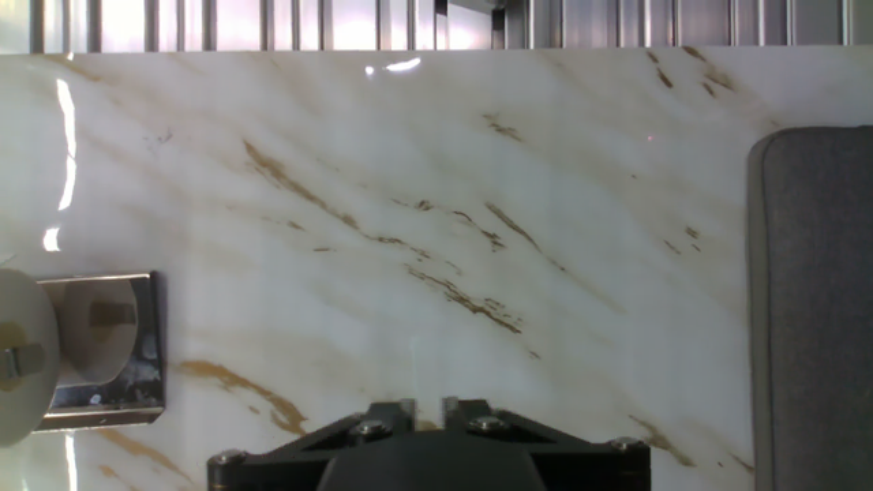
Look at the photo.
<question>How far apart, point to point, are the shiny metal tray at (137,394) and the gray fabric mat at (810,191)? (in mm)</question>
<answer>Around 476 mm.</answer>
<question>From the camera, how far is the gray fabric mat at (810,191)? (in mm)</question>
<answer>Looks like 417 mm.</answer>
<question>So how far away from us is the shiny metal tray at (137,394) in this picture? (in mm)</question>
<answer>Roughly 422 mm from the viewpoint.</answer>
